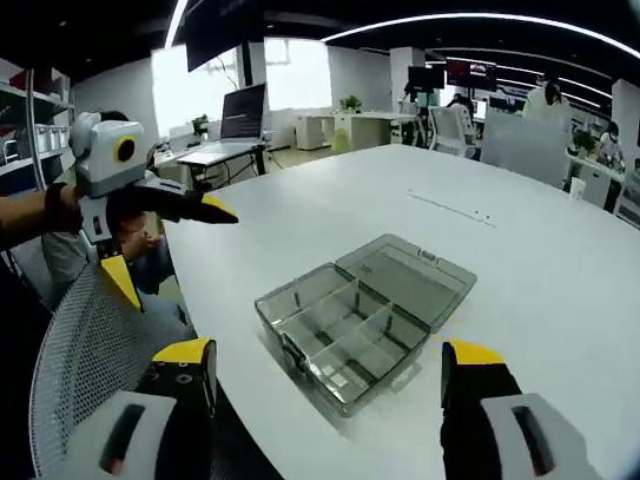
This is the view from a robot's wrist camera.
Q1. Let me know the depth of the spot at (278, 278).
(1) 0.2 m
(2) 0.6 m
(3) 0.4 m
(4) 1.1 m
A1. 3

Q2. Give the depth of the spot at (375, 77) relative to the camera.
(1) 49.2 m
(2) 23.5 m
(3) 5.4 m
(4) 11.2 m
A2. 3

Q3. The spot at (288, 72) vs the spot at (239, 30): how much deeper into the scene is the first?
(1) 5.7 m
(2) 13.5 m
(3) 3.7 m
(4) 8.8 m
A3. 3

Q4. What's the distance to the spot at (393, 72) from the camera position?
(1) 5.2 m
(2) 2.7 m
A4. 1

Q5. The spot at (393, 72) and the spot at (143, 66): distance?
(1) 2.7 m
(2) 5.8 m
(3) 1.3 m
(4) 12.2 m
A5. 2

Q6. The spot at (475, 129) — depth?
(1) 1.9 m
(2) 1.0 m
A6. 1

